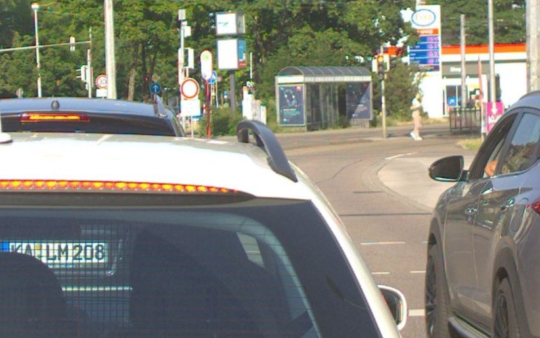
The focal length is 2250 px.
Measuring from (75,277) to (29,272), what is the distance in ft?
0.80

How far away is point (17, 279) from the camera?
11.8ft

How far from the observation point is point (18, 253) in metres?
3.60

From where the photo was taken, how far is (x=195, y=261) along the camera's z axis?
361 centimetres

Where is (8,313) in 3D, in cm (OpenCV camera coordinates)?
(-41, 22, 349)

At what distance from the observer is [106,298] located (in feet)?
11.8

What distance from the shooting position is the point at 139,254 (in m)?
3.68

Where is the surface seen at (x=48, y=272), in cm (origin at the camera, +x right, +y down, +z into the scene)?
(-36, 17, 365)

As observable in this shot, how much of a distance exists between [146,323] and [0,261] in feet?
0.91

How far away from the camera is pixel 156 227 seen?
12.1 ft

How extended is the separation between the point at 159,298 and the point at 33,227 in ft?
0.78

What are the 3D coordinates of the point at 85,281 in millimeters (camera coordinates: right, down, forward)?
(-297, 180, 3627)

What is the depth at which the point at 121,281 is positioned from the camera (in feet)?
12.0

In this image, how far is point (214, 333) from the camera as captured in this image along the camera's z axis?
3.60 meters

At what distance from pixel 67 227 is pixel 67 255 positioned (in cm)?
5

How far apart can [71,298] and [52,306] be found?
4 centimetres

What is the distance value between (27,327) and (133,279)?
422 mm

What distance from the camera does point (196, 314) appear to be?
11.7 feet
